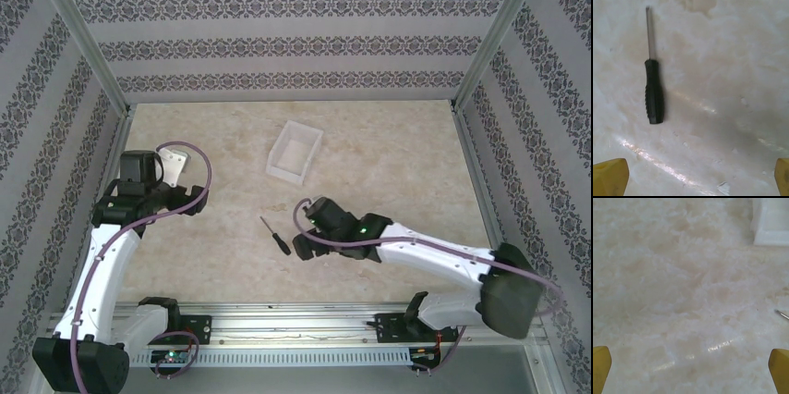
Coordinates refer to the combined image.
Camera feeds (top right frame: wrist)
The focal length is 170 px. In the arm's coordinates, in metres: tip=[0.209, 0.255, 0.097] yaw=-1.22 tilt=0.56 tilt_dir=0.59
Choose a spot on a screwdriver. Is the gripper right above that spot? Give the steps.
Screwdriver: pixel (653, 87)
Going straight down, the gripper lands at: (714, 142)
Gap right in the picture ≈ -0.067 m
Gap up in the picture ≈ 0.063 m
Picture right, in the arm's axes = (cos(yaw), sin(yaw)) = (cos(-1.22), sin(-1.22)) = (0.344, -0.939)
Picture up, in the arm's axes = (-sin(yaw), cos(yaw)) = (0.939, 0.344)
Move = gap right × picture right + gap up × picture up = -0.067 × (0.344, -0.939) + 0.063 × (0.939, 0.344) = (0.036, 0.085) m
Goal = tip + move = (0.209, 0.255) + (0.036, 0.085) = (0.245, 0.340) m
Distance to move = √(0.036² + 0.085²) = 0.092 m
Lined up (within 0.02 m)? 0.092 ≥ 0.02, so no
